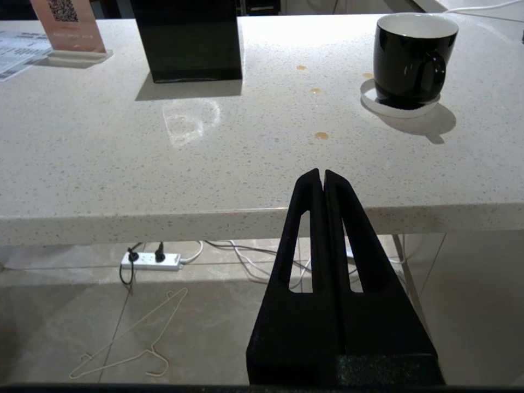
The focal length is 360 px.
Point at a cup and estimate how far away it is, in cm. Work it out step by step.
Position in the image: (415, 36)
Edges: (374, 56), (446, 65)
Apparent size = sqrt((446 - 374)^2 + (65 - 56)^2) = 73 px
Physical size: about 8.4 cm
Depth = focal length * physical size / apparent size = 360 * 8.4 / 73 = 41.4 cm
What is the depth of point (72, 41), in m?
0.591
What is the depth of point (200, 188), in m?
0.353
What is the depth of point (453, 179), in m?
0.362
